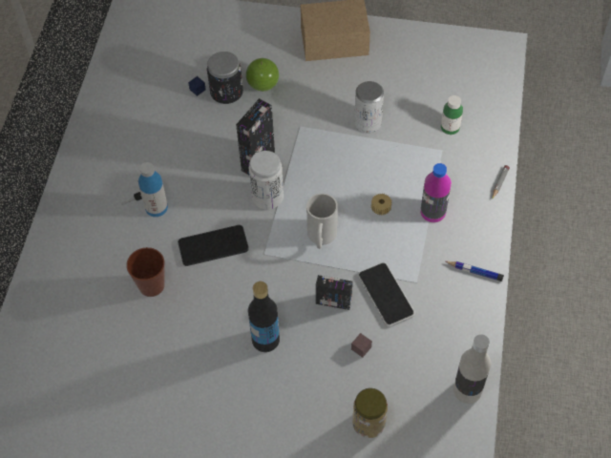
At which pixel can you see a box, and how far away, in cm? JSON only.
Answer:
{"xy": [255, 133], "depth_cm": 237.8}

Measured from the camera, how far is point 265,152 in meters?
2.361

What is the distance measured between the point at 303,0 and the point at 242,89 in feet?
3.670

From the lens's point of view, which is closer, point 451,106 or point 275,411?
point 275,411

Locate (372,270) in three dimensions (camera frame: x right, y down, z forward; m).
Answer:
(0.149, 0.092, 2.349)

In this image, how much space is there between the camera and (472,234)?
2.406 meters

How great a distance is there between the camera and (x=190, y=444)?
2.153 m

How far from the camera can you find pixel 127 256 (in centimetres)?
239.0

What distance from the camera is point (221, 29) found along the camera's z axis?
9.010ft

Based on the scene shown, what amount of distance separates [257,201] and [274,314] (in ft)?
1.215

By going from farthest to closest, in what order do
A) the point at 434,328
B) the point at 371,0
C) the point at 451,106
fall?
the point at 371,0 → the point at 451,106 → the point at 434,328

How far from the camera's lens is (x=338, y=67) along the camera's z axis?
8.767 ft

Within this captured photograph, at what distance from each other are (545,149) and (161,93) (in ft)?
4.185

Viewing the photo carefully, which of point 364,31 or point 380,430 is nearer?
point 380,430

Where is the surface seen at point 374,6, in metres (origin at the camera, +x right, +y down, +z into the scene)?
(0.235, -0.757, 3.608)

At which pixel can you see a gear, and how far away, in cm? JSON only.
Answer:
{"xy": [381, 204], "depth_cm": 242.3}

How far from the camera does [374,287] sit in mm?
2326

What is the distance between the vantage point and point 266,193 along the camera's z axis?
238.4 cm

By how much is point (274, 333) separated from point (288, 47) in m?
0.849
